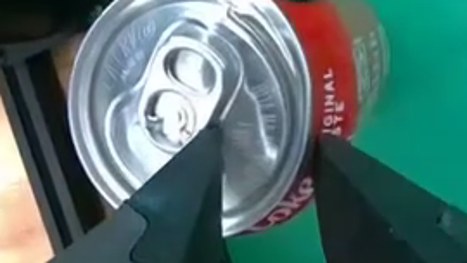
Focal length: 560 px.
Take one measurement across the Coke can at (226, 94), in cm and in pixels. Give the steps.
Physical size ≈ 5.4 cm
Endpoints: (86, 38), (320, 133)
Size in the image = √((320 - 86)² + (133 - 38)²) = 253 px
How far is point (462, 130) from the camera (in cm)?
20.8
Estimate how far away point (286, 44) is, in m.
0.103
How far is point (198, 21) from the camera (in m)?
0.109
